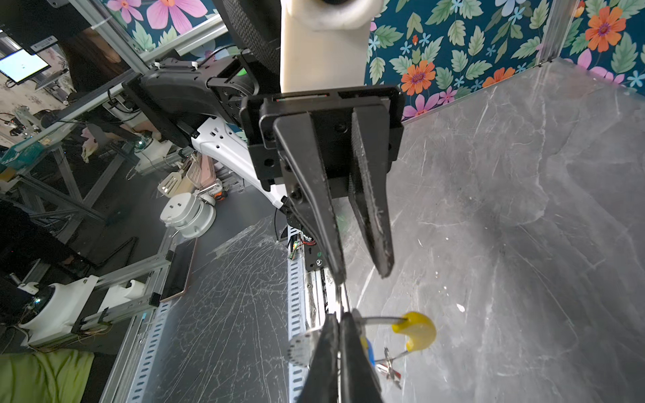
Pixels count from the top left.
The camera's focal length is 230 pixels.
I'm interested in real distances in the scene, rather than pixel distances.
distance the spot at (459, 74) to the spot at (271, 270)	75 centimetres
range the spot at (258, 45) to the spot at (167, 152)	118 centimetres
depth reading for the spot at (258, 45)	17 centimetres
